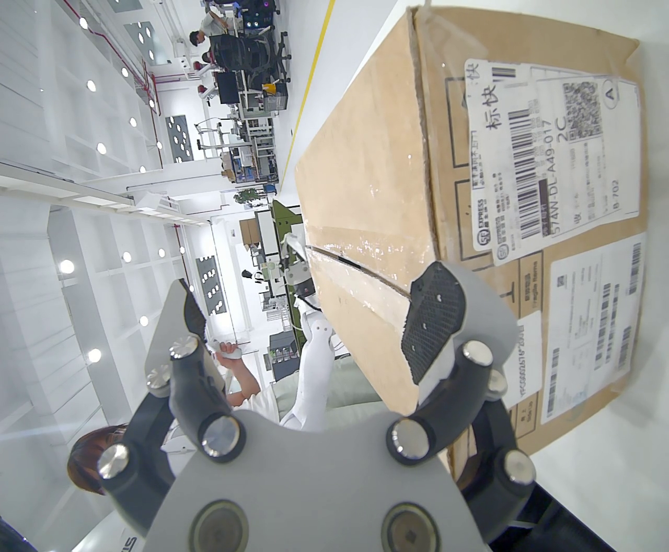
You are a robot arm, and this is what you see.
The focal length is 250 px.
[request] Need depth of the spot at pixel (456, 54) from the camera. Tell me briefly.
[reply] About 87mm from the camera.
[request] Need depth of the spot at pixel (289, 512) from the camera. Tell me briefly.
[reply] About 45mm from the camera.
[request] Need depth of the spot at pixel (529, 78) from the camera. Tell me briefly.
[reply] About 95mm from the camera.
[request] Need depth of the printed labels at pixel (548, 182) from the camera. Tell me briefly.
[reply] About 105mm from the camera.
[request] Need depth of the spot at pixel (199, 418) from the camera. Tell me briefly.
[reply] About 60mm from the camera.
